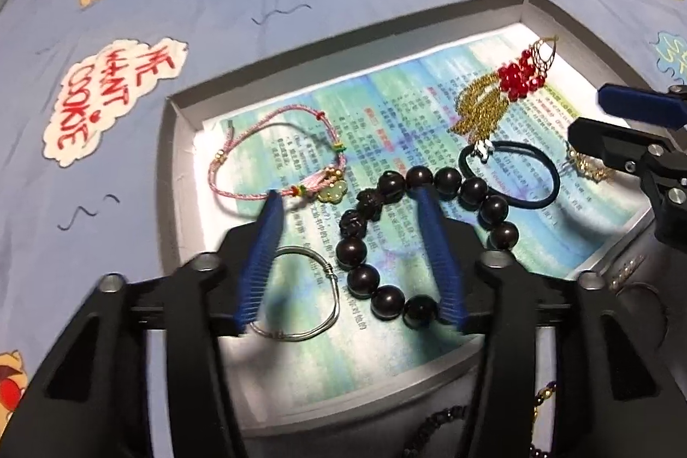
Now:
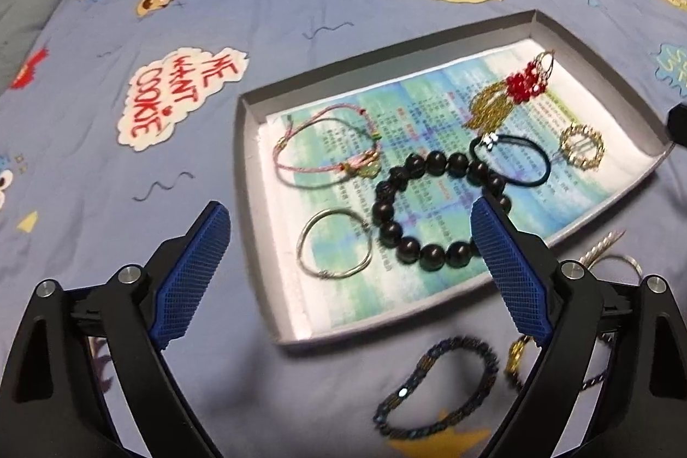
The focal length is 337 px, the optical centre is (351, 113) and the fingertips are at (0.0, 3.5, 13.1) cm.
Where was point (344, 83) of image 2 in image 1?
[299, 77]
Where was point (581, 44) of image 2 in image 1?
[584, 29]
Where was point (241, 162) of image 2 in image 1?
[167, 184]
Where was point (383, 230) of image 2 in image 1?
[352, 278]
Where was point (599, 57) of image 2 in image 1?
[605, 44]
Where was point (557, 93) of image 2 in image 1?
[559, 88]
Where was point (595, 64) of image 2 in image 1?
[600, 53]
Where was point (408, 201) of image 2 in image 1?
[384, 234]
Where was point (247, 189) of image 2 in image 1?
[176, 220]
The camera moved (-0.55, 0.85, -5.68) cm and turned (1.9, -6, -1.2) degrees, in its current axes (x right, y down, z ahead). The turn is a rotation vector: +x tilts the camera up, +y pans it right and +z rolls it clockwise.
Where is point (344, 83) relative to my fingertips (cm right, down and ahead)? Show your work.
Same point in image 1: (299, 77)
Lens distortion: small
Corrected for the turn = (299, 77) rotated by (-1.9, 6, 1.2) degrees = (335, 88)
Parallax in x = 335 - 344 = -9 px, too small to triangulate
Depth by eye ≈ 27.8 cm
Right of the camera = (x - centre x) · depth / focal length = (344 - 351) · 27.8 / 337 = -0.6 cm
Down from the camera = (y - centre y) · depth / focal length = (83 - 113) · 27.8 / 337 = -2.5 cm
Offset = (right, down, depth) - fingertips = (-0.6, -2.5, 27.8) - (0.0, 3.5, 13.1) = (-0.6, -6.0, 14.7) cm
Between the fingers? no
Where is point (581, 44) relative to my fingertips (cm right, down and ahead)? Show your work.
Same point in image 1: (584, 29)
Lens distortion: noticeable, but triangulation still works here
Corrected for the turn = (584, 29) rotated by (-1.9, 6, 1.2) degrees = (640, 40)
Parallax in x = 640 - 581 = 59 px
Pixels from centre = 640 - 351 = 289 px
Depth = (focal length · move right - pixels from centre · move ahead) / parallax = (337 · (-0.55) - 289 · (-5.68)) / 59 = (-185.35 - (-1641.52)) / 59 = 1456.17 / 59 = 24.7 cm
Right of the camera ≈ 20.7 cm
Down from the camera ≈ -6.2 cm
Offset = (right, down, depth) - fingertips = (20.7, -6.2, 24.7) - (0.0, 3.5, 13.1) = (20.7, -9.7, 11.6) cm
Between the fingers? no
